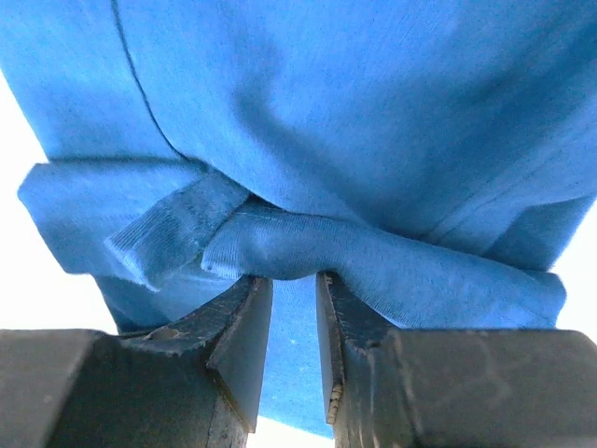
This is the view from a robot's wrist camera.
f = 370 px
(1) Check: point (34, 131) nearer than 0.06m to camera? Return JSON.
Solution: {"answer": false}
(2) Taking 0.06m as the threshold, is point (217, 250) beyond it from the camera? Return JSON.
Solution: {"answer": true}
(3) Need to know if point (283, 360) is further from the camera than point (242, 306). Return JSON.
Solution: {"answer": true}
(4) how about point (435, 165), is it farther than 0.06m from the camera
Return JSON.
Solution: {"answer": true}
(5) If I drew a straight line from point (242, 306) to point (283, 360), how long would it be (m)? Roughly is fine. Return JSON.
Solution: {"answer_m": 0.11}
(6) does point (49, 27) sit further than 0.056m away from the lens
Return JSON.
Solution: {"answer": true}
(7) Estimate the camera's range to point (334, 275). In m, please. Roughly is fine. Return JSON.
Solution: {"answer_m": 0.12}
